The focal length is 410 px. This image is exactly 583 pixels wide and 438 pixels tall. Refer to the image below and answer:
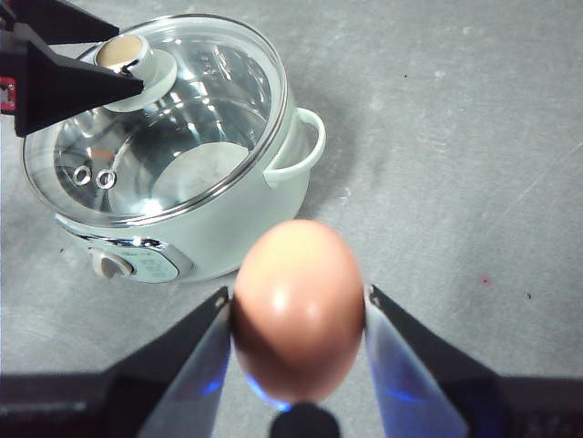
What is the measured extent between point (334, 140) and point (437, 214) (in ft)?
0.492

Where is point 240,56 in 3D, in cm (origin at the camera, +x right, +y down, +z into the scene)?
(-5.6, -15.6, 39.7)

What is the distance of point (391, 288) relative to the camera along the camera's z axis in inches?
15.27

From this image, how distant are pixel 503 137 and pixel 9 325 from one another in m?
0.565

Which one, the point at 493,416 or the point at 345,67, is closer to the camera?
the point at 493,416

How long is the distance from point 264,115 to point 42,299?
31.0 cm

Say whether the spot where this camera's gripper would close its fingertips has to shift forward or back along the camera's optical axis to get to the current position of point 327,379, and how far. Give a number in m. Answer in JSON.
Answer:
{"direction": "back", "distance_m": 0.022}

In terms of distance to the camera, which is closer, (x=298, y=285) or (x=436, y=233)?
(x=298, y=285)

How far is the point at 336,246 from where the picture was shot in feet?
0.405

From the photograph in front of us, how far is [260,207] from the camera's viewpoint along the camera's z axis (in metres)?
0.345

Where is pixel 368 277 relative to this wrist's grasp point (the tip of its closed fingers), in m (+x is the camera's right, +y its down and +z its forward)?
(0.068, 0.032, 0.263)

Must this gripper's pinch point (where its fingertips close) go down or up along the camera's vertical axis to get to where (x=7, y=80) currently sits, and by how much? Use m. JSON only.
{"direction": "up", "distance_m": 0.104}

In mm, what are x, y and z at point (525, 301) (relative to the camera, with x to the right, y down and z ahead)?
(199, 74, 362)

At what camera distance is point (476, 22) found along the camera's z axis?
21.34 inches

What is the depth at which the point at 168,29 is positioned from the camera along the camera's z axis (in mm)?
398

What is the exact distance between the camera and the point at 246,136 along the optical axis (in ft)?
1.495

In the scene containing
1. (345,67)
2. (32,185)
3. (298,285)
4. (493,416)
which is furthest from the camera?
(345,67)

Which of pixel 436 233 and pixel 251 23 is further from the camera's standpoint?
pixel 251 23

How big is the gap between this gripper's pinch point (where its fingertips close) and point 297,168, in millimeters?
200

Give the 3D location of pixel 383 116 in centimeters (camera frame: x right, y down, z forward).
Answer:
(10.2, -12.1, 49.2)

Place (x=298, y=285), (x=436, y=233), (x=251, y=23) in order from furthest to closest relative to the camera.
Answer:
(x=251, y=23) > (x=436, y=233) > (x=298, y=285)

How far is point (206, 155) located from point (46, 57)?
9.65 inches

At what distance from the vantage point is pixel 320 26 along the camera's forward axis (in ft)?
1.947

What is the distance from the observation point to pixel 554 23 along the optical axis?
519 mm

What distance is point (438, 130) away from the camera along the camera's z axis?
1.533 ft

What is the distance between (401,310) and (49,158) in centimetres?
37.1

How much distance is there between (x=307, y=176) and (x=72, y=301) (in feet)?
0.924
